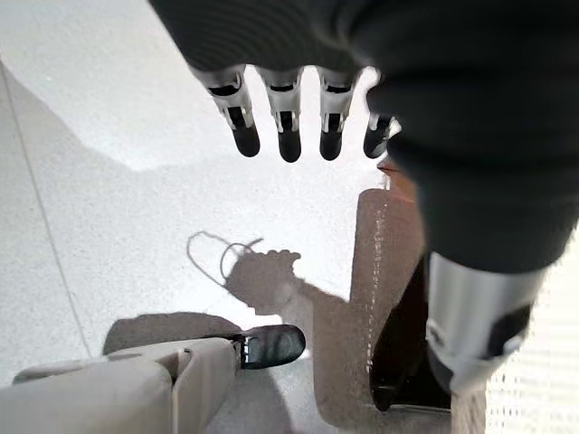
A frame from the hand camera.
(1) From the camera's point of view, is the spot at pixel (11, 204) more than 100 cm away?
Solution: No
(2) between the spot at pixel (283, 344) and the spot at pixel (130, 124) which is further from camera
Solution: The spot at pixel (130, 124)
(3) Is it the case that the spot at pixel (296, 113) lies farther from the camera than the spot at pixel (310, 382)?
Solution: No
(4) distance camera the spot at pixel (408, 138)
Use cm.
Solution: 6.2 cm
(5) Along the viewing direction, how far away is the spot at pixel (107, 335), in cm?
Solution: 47.5 cm
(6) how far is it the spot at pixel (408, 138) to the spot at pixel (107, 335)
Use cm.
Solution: 56.9 cm
